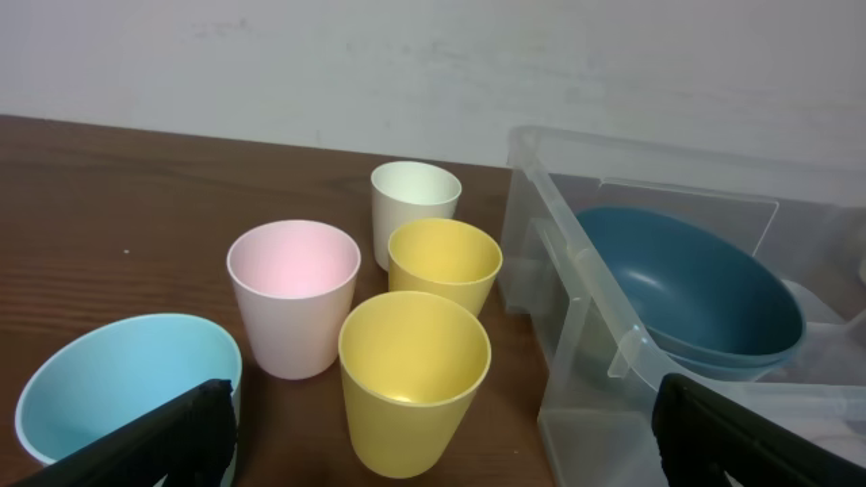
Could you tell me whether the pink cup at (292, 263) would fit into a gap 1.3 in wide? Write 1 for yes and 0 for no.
0

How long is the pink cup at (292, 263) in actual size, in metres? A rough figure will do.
0.10

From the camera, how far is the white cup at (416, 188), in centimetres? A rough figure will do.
39

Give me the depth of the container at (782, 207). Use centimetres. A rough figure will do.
42

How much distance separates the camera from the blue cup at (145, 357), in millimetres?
208

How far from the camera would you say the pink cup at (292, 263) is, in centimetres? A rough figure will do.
30

